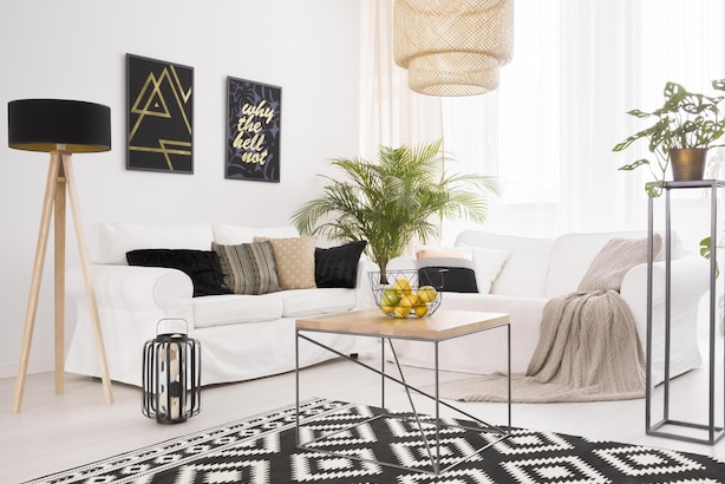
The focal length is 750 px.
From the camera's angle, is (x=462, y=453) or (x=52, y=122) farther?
(x=52, y=122)

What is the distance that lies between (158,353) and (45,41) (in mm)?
2366

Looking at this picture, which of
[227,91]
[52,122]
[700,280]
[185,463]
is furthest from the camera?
[227,91]

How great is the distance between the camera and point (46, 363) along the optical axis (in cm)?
455

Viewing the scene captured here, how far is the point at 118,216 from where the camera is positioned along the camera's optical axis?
16.1 ft

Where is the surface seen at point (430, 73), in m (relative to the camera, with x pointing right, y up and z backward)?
(0.34, 0.85, -3.80)

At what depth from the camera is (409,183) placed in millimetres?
5593

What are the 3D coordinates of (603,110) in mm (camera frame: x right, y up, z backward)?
(1846, 1007, -5749)

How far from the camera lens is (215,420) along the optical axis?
10.6 ft

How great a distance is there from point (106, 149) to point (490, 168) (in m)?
3.48

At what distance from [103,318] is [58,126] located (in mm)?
1106

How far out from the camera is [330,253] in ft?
16.2

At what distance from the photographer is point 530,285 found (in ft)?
16.0

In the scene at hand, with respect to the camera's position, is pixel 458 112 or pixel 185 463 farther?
pixel 458 112

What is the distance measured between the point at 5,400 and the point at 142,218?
1661 millimetres

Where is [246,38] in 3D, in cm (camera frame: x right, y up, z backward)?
(-89, 155, -573)

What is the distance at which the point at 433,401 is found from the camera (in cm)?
357

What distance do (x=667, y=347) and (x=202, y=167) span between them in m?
3.49

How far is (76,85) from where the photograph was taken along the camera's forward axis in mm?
4665

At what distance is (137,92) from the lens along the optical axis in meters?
4.95

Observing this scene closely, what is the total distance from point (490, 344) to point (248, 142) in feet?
8.48

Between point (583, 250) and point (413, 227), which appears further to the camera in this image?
point (413, 227)

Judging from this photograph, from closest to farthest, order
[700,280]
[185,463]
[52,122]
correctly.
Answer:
[185,463]
[52,122]
[700,280]
